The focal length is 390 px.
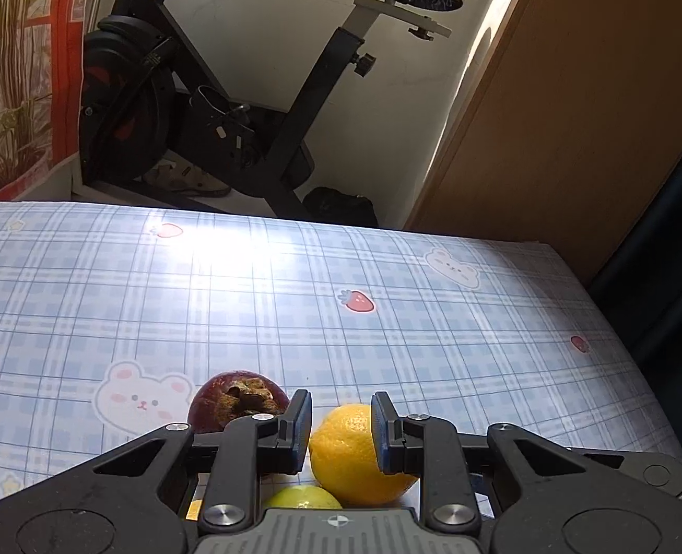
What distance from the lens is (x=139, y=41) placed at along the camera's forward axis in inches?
29.27

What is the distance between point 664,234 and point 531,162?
250mm

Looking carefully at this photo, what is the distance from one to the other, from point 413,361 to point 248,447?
234mm

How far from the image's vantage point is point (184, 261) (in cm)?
30.9

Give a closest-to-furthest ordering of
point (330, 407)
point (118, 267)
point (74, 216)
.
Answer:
1. point (330, 407)
2. point (118, 267)
3. point (74, 216)

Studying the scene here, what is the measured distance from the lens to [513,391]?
0.30m

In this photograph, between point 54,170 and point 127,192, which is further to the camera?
point 127,192

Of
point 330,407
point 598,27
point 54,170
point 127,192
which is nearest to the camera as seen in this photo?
point 330,407

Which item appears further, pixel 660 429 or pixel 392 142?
pixel 392 142

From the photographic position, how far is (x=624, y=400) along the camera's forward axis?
1.110 feet

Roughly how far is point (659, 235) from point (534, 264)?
234mm

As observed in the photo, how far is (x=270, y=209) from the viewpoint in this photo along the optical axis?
1.06 meters

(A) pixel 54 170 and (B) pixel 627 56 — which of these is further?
(A) pixel 54 170

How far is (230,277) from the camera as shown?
31.1 centimetres

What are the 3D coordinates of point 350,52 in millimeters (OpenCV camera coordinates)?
(19, -472, 720)

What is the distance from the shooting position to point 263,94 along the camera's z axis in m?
1.12

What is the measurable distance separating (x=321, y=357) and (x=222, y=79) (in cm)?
112.5

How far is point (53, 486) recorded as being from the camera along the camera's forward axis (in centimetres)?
5.3

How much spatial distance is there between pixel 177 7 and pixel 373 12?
69.7 cm

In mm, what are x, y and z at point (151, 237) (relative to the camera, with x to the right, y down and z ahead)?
(-169, -38, 319)

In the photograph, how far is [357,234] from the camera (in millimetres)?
414

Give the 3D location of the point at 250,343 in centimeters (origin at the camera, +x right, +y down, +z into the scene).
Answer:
(-6.4, 4.7, 27.0)

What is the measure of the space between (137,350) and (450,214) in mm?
464
